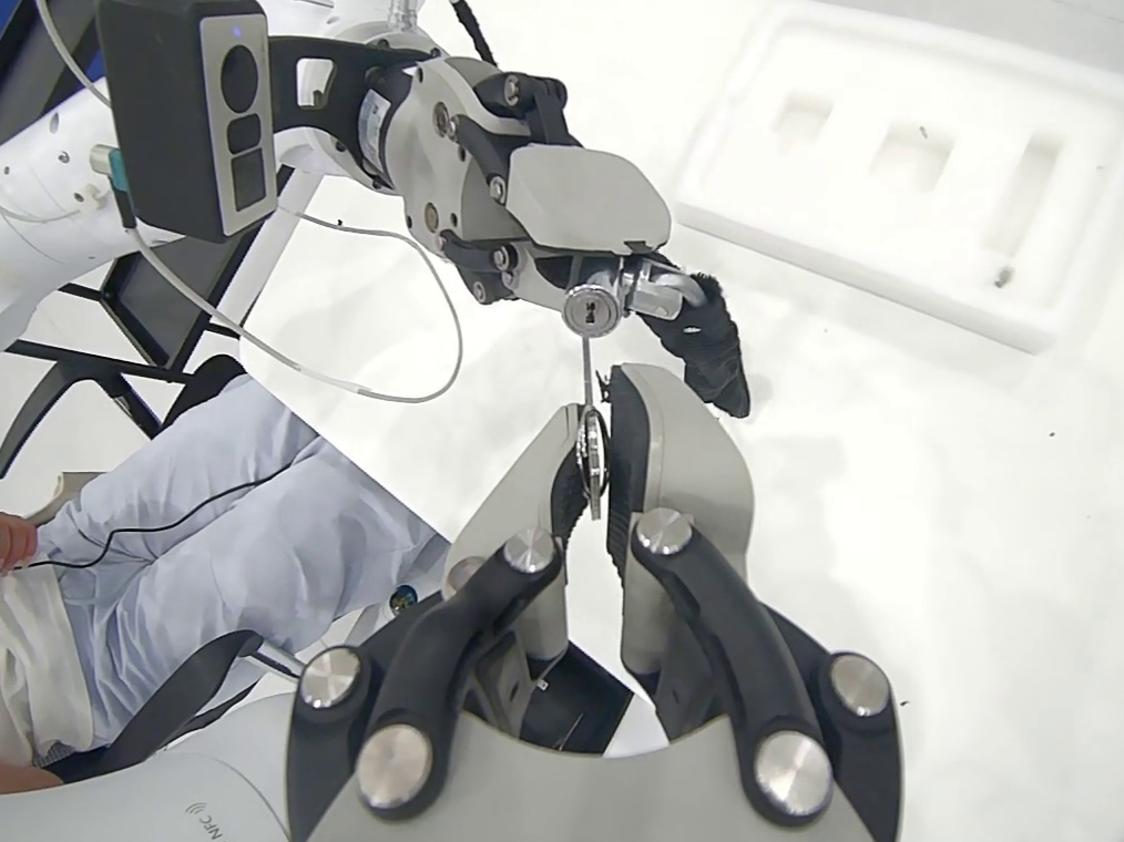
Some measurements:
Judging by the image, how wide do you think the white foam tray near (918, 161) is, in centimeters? Around 21.8cm across.
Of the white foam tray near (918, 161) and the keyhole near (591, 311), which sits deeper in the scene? That would be the white foam tray.
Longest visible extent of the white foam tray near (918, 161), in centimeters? It comes to about 32.4cm.
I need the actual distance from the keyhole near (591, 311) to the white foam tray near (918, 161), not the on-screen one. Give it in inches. Roughly 14.9in.
